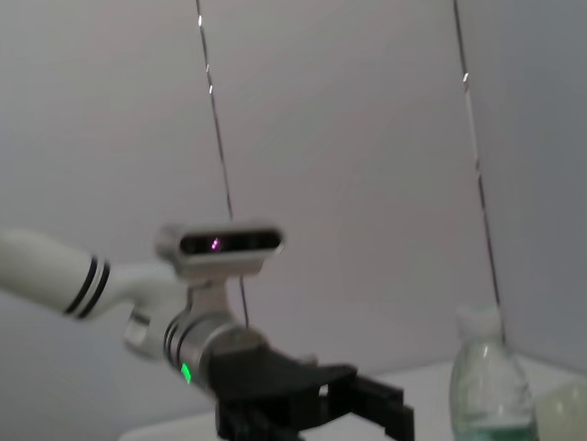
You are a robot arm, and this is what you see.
(1) Determine whether pixel (209, 348) or pixel (90, 201) is closer to the camera.
Solution: pixel (209, 348)
